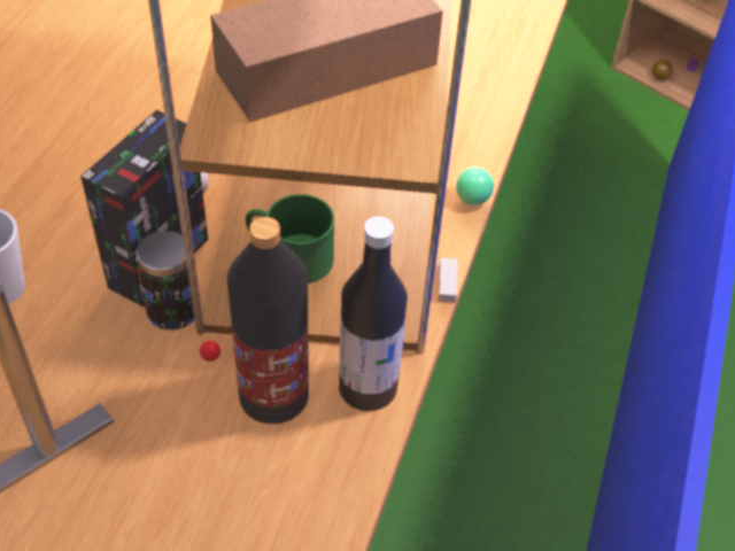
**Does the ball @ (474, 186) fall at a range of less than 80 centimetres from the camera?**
no

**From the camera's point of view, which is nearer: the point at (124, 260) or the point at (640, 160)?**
point at (124, 260)

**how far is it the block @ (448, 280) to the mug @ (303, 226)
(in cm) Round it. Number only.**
21

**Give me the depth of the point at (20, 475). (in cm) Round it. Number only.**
123

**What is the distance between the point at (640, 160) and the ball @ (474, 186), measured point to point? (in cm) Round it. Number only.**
129

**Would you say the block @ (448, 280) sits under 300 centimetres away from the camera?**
yes

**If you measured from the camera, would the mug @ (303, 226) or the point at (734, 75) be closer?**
mug @ (303, 226)

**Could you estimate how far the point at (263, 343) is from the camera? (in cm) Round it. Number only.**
117

